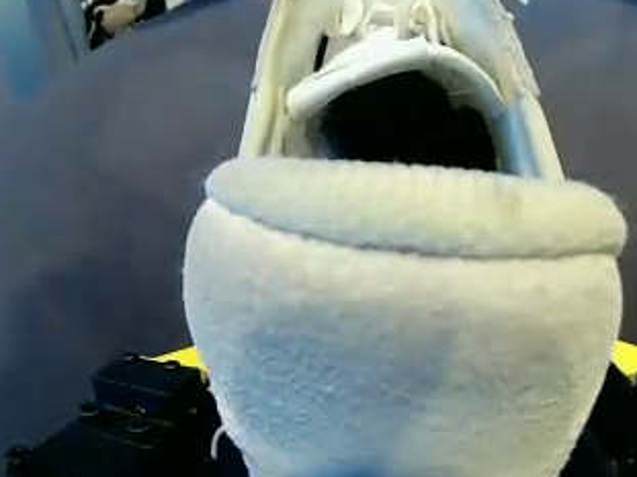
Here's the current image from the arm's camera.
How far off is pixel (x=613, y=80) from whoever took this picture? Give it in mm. Approximately 248 millimeters.
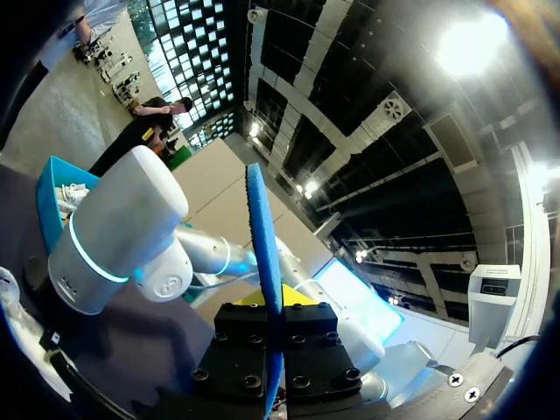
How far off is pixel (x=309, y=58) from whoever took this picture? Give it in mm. Approximately 3430 millimeters.
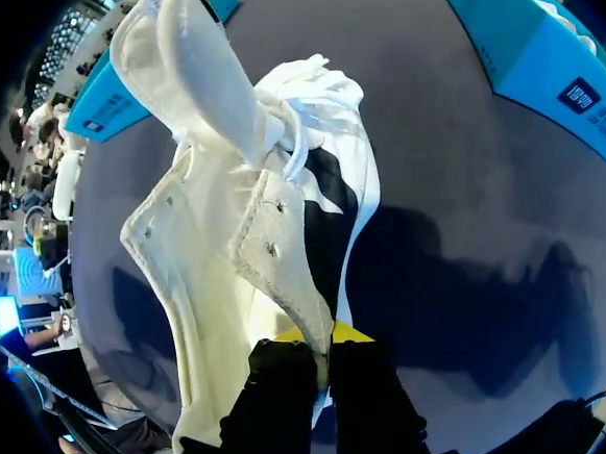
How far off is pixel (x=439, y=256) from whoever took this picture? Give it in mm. Approximately 152 millimeters.
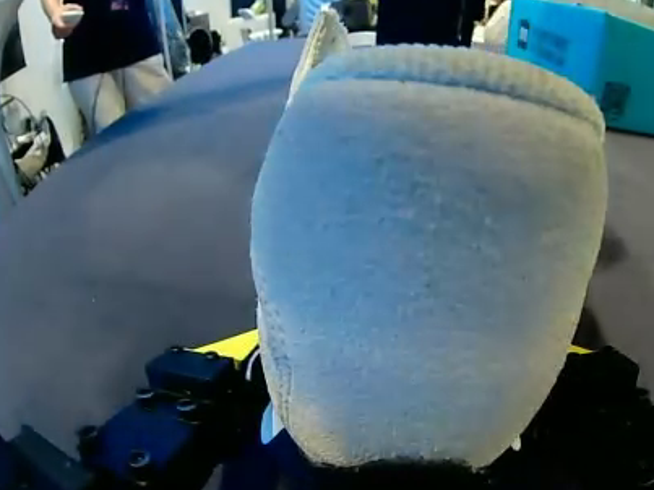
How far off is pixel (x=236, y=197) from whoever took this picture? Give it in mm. Approximately 236 millimeters.
